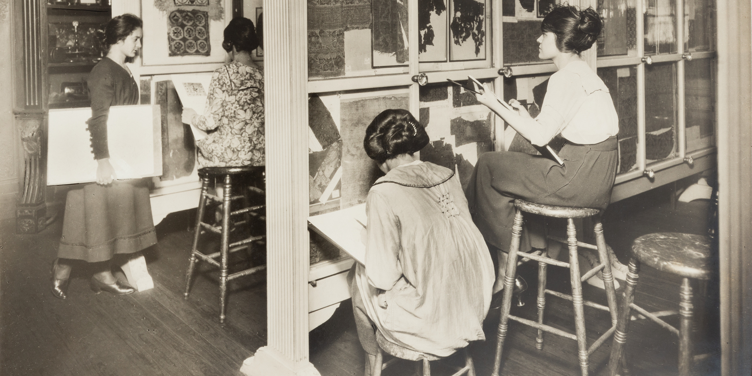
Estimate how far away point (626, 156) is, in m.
2.631
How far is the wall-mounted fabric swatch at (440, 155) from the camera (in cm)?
257.4
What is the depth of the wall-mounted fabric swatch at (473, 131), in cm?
264.8
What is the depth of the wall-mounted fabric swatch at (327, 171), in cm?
229.3
